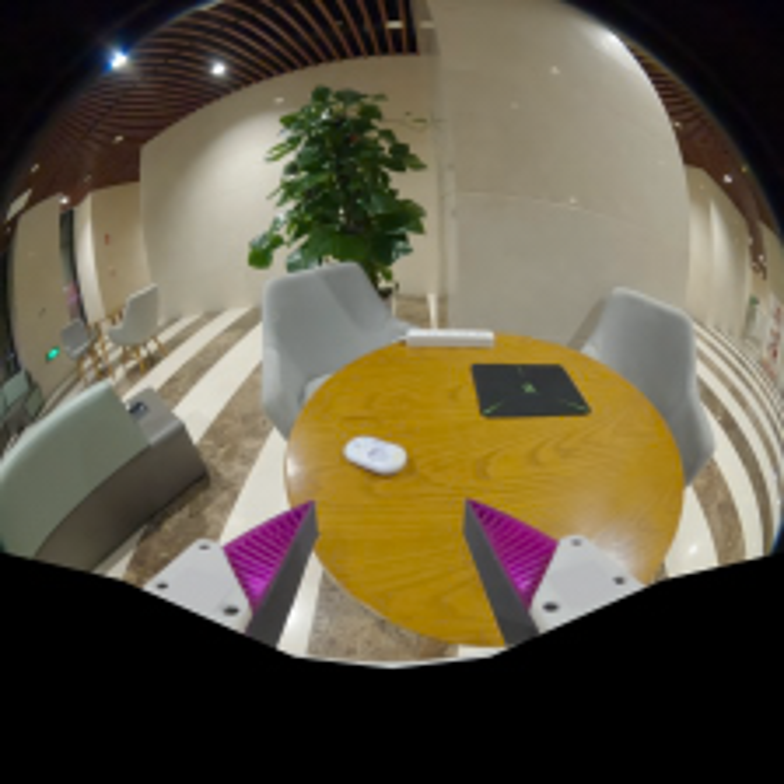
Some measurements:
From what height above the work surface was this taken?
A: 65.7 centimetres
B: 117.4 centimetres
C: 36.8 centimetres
C

